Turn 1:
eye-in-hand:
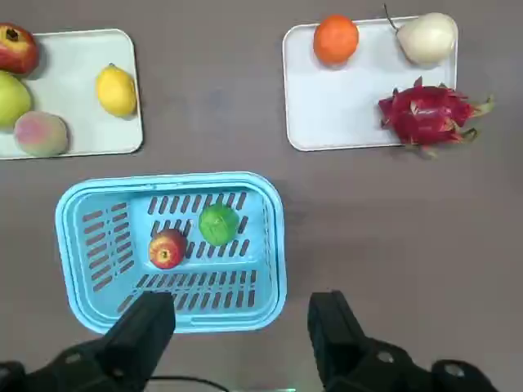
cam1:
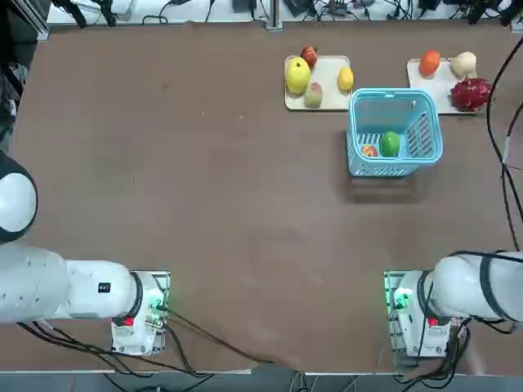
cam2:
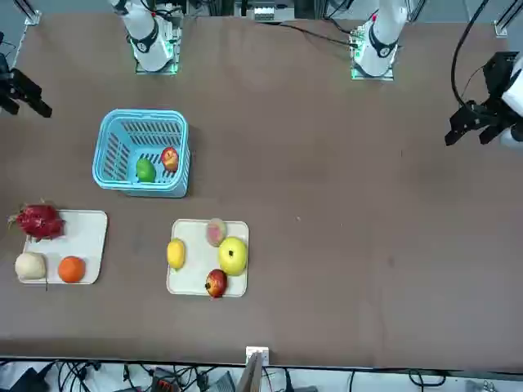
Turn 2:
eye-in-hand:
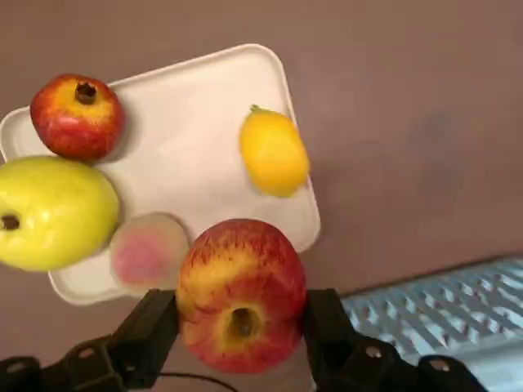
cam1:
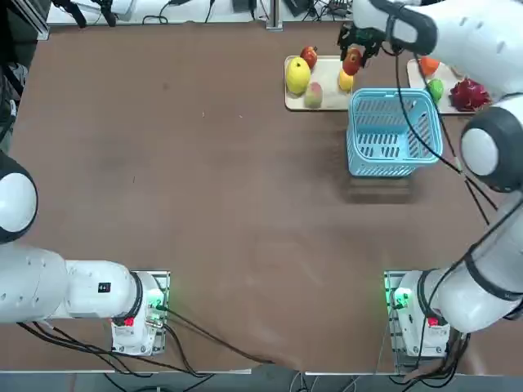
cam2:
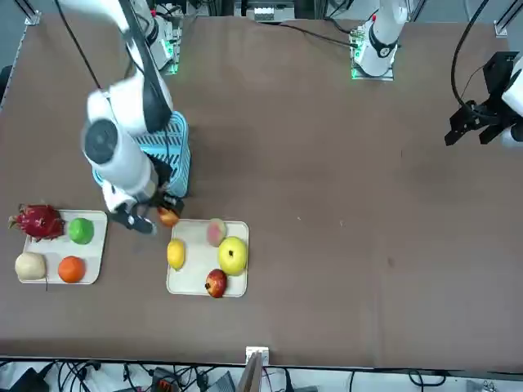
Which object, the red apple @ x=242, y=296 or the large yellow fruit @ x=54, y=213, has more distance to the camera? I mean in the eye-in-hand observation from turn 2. The large yellow fruit.
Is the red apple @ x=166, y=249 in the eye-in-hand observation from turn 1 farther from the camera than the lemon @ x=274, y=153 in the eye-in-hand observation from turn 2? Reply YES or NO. YES.
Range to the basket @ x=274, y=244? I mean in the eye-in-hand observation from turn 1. 0.446m.
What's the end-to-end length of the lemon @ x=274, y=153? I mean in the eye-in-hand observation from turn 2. 0.095m.
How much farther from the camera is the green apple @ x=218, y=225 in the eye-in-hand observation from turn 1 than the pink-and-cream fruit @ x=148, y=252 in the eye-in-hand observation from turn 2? 0.266m.
